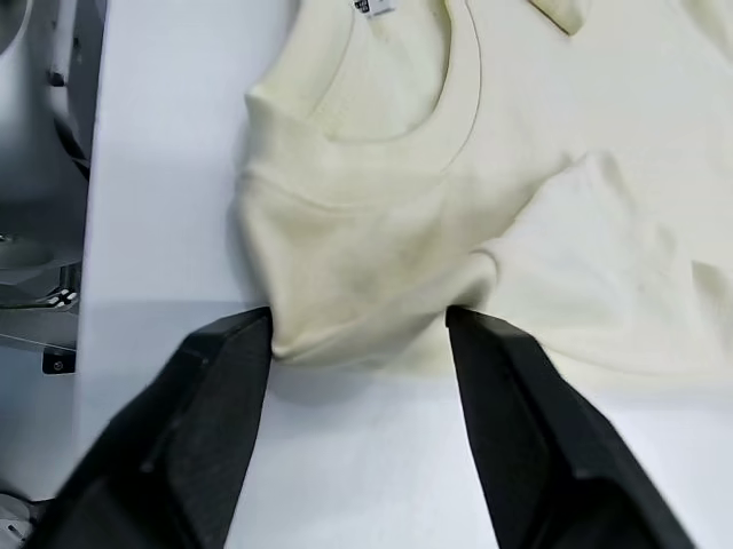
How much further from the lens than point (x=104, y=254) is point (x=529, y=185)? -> About 4.7 centimetres further away.
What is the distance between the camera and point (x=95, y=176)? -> It's 10.0 centimetres away.
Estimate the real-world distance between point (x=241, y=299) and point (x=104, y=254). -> I'd say 3.9 centimetres.
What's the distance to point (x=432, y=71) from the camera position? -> Around 13.9 centimetres.
